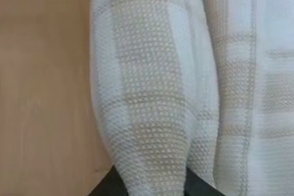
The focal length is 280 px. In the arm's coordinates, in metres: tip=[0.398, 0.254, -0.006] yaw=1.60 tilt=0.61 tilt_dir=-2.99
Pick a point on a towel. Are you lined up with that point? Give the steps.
Towel: pixel (255, 100)
Where the gripper would land if it went straight down: (154, 174)
Error right in the picture ~ 0.043 m
Error up in the picture ~ 0.030 m
Picture right, in the arm's axes = (cos(yaw), sin(yaw)) = (cos(1.60), sin(1.60)) = (-0.029, 1.000)
Picture up, in the arm's axes = (-sin(yaw), cos(yaw)) = (-1.000, -0.029)
Move = error right * picture right + error up * picture up = 0.043 * (-0.029, 1.000) + 0.030 * (-1.000, -0.029) = (-0.031, 0.042) m
Goal = tip + move = (0.398, 0.254) + (-0.031, 0.042) = (0.367, 0.296) m
Distance to move = sqrt((-0.031)**2 + 0.042**2) = 0.052 m
Lined up (within 0.02 m)? 0.052 >= 0.02, so no
